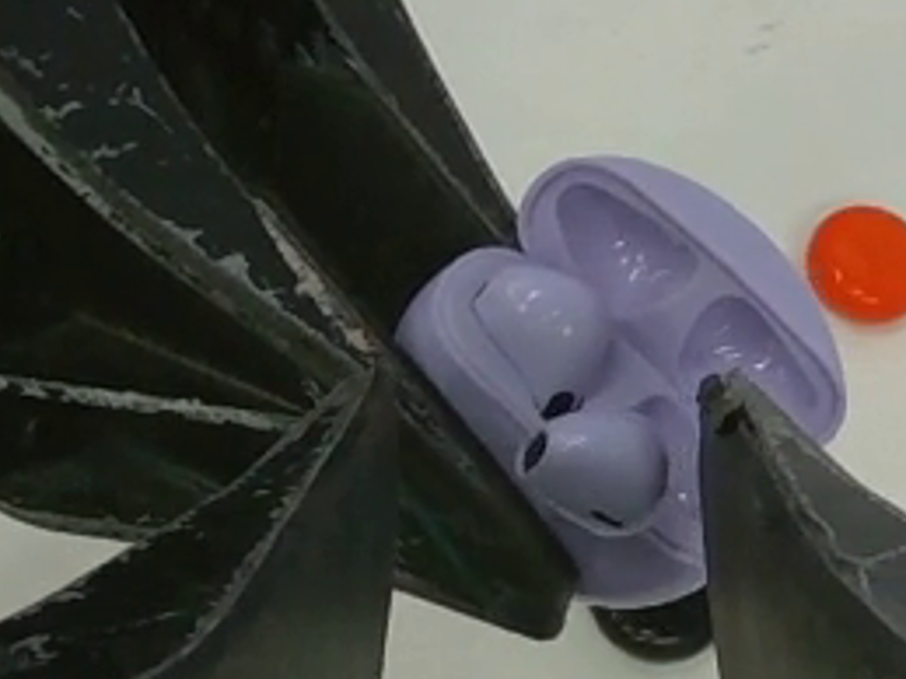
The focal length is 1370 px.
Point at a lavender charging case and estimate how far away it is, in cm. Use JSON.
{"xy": [694, 295], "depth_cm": 16.4}
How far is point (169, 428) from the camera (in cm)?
16.7
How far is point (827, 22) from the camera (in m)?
0.610
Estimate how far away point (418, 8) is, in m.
0.577
